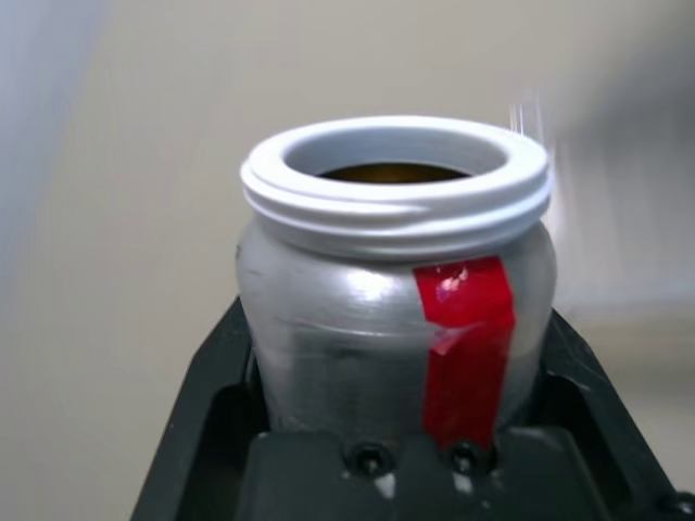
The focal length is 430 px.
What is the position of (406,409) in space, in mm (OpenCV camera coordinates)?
(10, 24, 69)

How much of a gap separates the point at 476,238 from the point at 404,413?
1.19 inches

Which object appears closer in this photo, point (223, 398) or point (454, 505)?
point (454, 505)

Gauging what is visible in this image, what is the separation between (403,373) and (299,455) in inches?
0.75

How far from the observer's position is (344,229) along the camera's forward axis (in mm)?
61

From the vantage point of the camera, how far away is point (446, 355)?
0.06m

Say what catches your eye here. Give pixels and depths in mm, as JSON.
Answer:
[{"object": "bottle", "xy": [391, 293], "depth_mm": 62}]

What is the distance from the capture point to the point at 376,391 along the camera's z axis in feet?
0.22

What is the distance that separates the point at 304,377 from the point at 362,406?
1.1cm

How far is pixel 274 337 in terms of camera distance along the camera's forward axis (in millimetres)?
71

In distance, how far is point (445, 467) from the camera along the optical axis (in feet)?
0.19

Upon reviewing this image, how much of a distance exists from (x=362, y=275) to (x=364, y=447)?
0.03 m

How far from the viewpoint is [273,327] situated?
71mm

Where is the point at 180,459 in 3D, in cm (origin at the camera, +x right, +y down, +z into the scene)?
(-2.6, 3.1, 6.7)

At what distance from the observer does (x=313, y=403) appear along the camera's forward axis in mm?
73

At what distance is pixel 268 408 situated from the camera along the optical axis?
0.09 m

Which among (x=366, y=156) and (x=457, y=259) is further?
(x=366, y=156)
